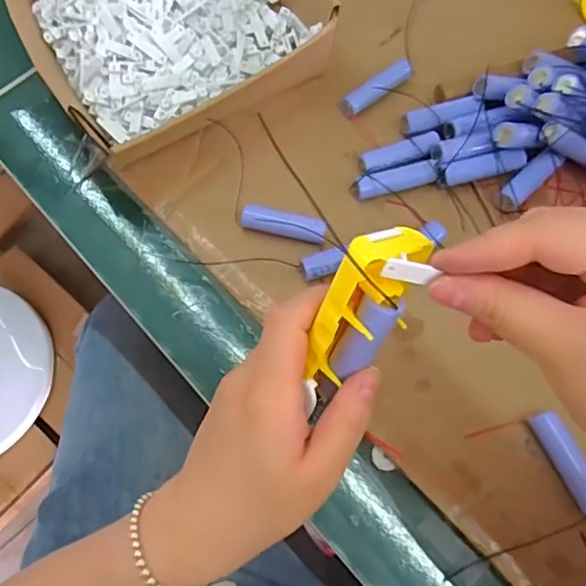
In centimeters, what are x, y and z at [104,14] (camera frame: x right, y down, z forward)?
(-15.8, -23.4, 45.9)

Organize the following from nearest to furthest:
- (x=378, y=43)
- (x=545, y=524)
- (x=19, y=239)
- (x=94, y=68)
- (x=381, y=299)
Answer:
(x=381, y=299) → (x=545, y=524) → (x=94, y=68) → (x=378, y=43) → (x=19, y=239)

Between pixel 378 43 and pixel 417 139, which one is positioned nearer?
pixel 417 139

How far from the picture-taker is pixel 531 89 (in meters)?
0.45

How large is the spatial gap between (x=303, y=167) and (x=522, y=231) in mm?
292

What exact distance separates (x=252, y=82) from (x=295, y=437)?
294mm

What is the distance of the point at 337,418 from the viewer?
0.27 meters

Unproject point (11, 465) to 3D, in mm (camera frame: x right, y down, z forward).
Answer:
(-512, 315, 967)

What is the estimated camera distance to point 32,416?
0.99 m

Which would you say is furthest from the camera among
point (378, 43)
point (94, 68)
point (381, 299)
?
point (378, 43)

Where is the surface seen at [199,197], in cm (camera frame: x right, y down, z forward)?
(-7.9, -7.9, 46.2)

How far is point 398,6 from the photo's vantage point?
53.1 centimetres

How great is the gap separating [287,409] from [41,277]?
96.1 cm

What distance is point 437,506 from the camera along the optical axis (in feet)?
1.30

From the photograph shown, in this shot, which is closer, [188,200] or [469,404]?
[469,404]

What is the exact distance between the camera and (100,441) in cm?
51.1

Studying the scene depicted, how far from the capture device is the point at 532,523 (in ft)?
1.28

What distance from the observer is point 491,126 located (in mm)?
462

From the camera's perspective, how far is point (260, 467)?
0.25 metres

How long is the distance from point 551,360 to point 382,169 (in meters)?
0.28

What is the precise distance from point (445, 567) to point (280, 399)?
218 mm

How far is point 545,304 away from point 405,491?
0.23 metres

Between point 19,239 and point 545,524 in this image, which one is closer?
point 545,524
